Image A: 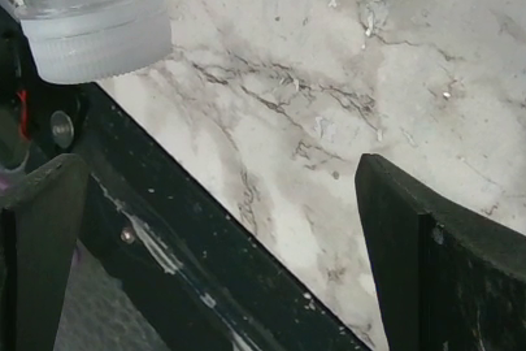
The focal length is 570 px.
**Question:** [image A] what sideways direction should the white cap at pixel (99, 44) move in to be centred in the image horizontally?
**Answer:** Right

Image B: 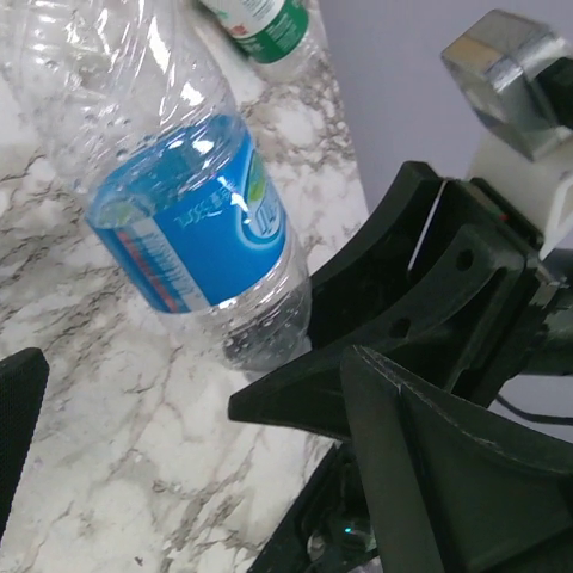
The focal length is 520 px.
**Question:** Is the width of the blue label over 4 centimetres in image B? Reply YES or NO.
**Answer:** YES

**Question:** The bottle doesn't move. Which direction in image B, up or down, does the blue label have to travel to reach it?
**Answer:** Up

